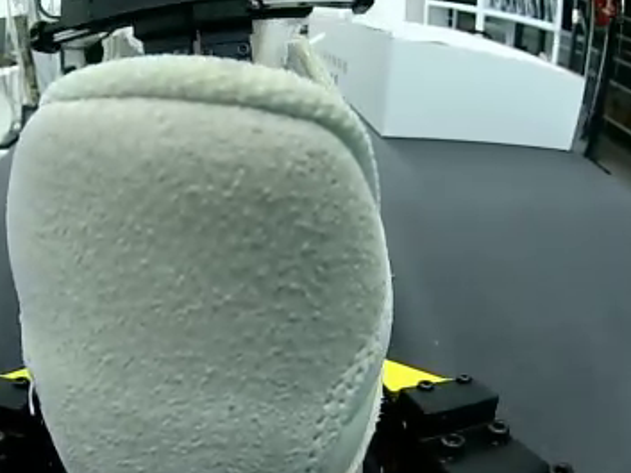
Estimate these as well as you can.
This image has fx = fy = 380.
What's the depth to the spot at (530, 231)? Tell me briefly.
Around 24.2 cm.
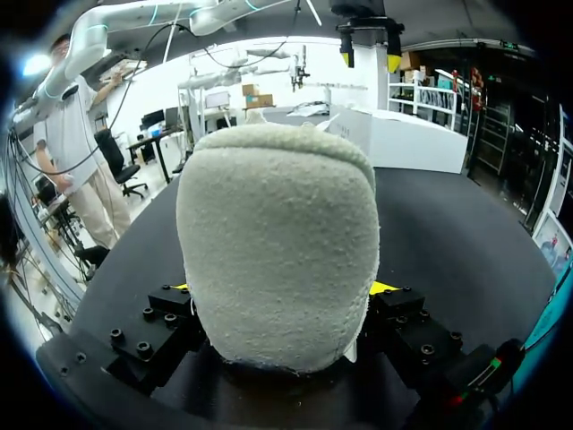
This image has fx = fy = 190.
What's the depth to the spot at (210, 129)? Tell me briefly.
Around 386.5 cm.
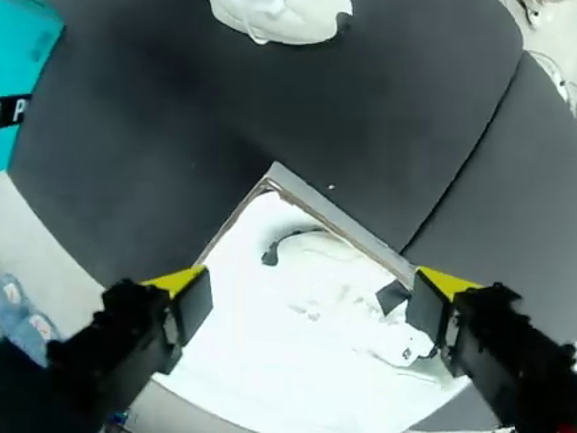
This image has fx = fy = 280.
What's the depth to the spot at (260, 116)? Tell me briefly.
Around 27.9 cm.
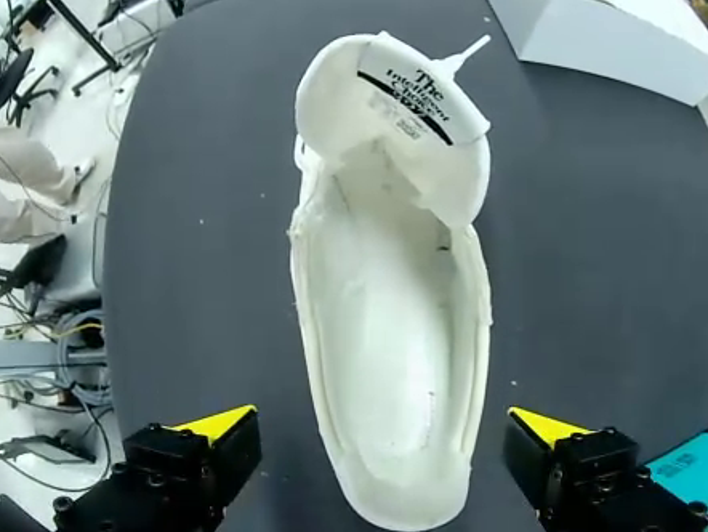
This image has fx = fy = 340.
What's the depth to the spot at (604, 447)? Tell me briefly.
Around 5.8 cm.
